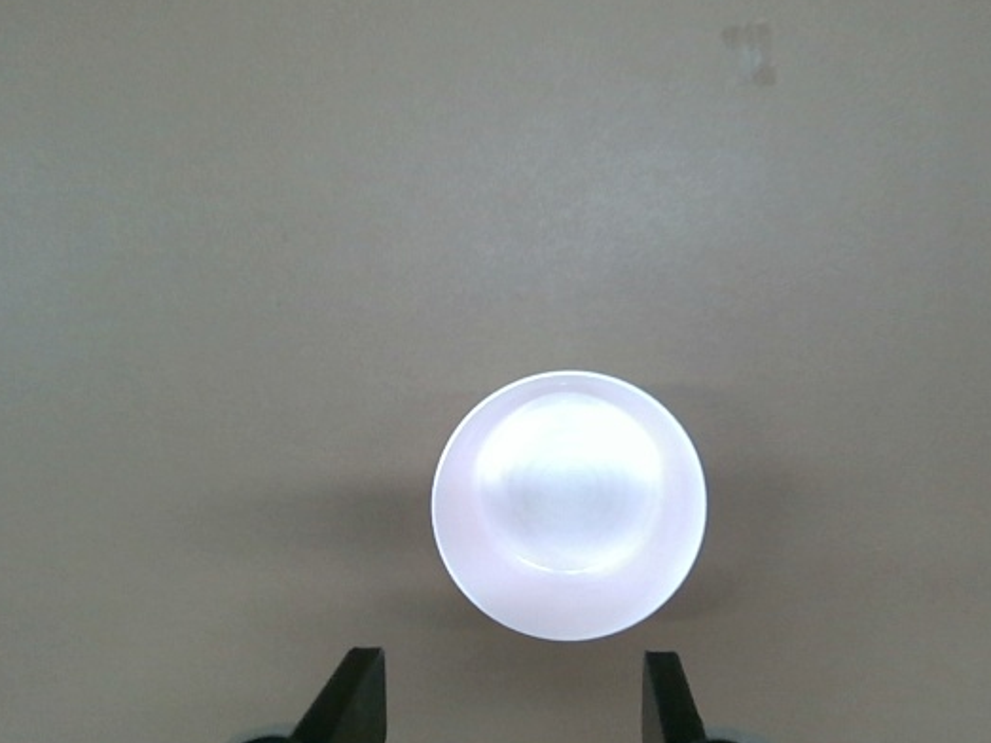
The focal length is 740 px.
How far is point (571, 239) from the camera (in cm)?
34.9
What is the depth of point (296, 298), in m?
0.352
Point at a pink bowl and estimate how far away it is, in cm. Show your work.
Location: (569, 507)
Edges: (431, 507), (705, 507)
Span in pixels = 705 - 431 = 274 px
Real span ~ 12.3 cm
Distance = focal length * real span / span in pixels = 740 * 12.3 / 274 = 33.2 cm
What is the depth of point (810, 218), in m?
0.348
